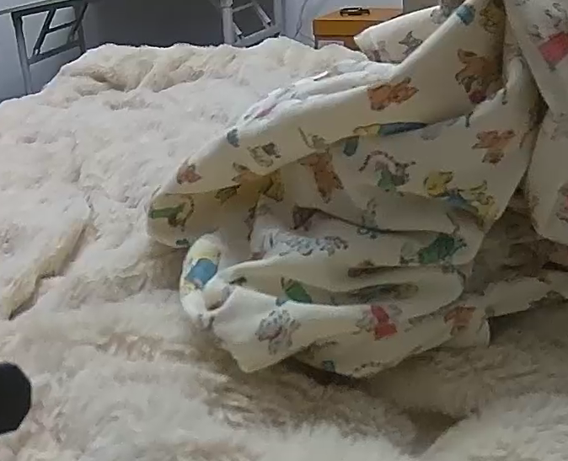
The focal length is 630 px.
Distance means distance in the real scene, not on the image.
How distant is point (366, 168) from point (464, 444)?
9.7cm

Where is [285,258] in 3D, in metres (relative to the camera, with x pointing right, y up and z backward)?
(0.000, -0.010, -0.218)

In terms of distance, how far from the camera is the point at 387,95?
0.189 metres

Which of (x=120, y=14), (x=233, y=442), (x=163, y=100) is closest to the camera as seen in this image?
(x=233, y=442)

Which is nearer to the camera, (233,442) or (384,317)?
(233,442)

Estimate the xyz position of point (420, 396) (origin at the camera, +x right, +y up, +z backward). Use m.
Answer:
(0.051, -0.062, -0.225)

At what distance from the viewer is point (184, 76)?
50.30 inches

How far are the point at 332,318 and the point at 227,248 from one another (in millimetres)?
70

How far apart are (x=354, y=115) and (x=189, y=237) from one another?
120mm

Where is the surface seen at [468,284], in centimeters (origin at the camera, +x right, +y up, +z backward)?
(7.3, -2.1, -24.2)

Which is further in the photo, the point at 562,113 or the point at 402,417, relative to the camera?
the point at 402,417

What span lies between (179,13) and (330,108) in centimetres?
211.9

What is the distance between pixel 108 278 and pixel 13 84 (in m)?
2.322

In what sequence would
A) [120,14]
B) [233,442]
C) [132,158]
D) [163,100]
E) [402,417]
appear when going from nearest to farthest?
[233,442]
[402,417]
[132,158]
[163,100]
[120,14]

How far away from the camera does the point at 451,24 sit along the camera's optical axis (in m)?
0.183

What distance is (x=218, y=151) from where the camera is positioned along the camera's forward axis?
9.73 inches

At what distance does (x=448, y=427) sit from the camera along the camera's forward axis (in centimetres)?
22.0

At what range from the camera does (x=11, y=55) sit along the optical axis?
2.343m

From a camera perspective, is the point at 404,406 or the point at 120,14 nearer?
the point at 404,406

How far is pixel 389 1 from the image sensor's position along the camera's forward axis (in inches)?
78.91

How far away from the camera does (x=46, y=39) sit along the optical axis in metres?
2.307

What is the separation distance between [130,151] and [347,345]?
631 millimetres

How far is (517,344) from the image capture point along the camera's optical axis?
0.230 metres
